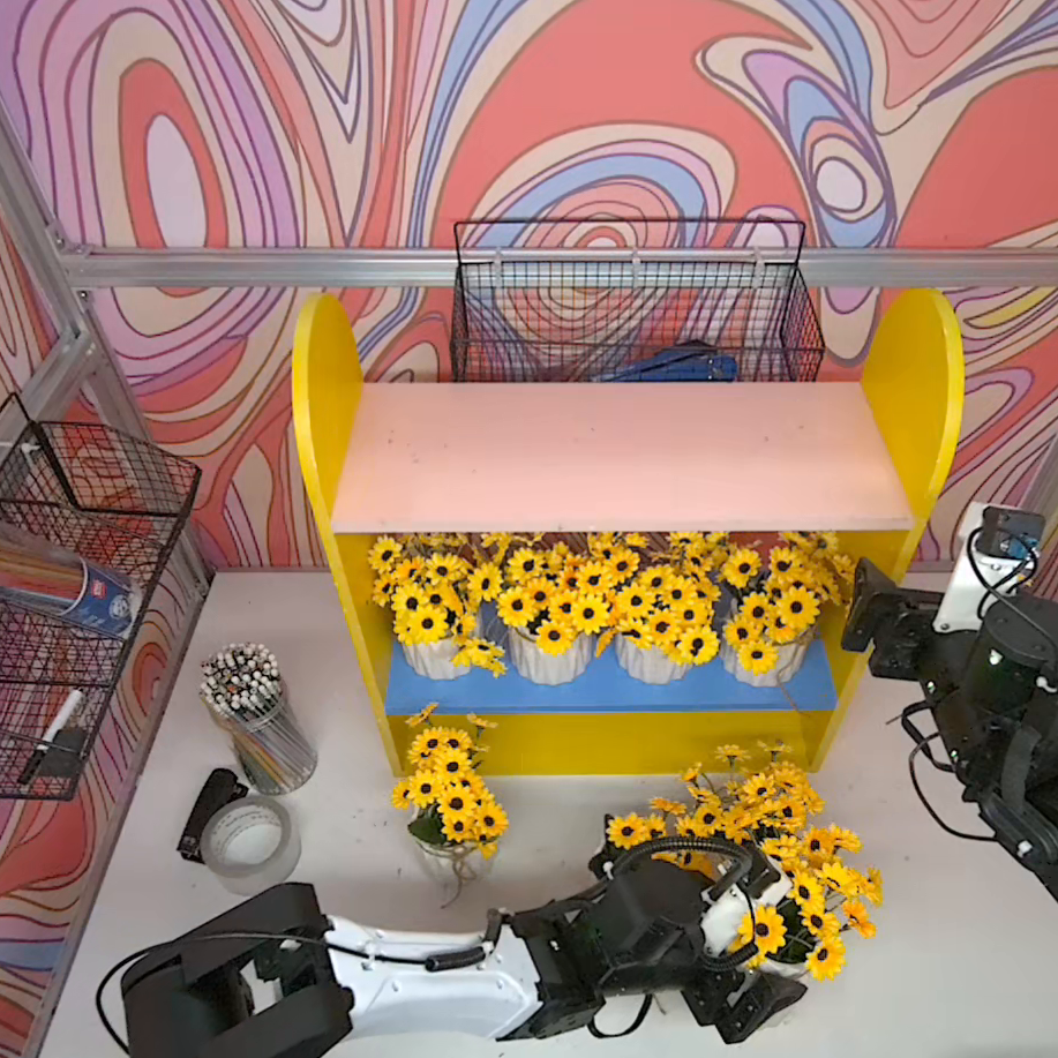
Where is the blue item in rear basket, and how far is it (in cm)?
(699, 361), 89.6 cm
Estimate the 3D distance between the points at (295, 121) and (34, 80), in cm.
23.4
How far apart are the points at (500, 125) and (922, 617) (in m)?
0.625
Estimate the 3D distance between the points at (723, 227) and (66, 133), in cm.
66.1
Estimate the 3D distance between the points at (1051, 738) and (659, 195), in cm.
68.4
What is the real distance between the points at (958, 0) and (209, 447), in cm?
93.6
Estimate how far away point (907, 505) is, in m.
0.723
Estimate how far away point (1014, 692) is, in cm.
49.1
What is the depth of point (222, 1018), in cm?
46.6
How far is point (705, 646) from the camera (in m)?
0.809
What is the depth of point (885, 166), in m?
0.866
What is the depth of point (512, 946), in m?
0.605
